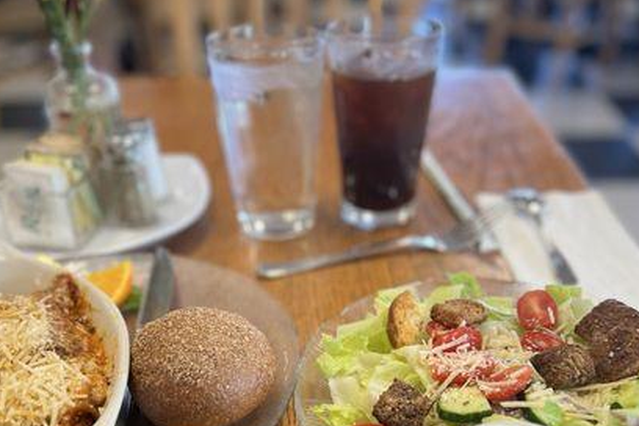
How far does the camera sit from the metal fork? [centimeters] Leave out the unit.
70.4
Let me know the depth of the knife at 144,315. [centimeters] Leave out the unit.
61.4
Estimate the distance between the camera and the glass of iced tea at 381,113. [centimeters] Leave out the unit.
69.2
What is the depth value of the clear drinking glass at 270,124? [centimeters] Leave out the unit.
71.6
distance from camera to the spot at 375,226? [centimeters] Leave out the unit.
73.9
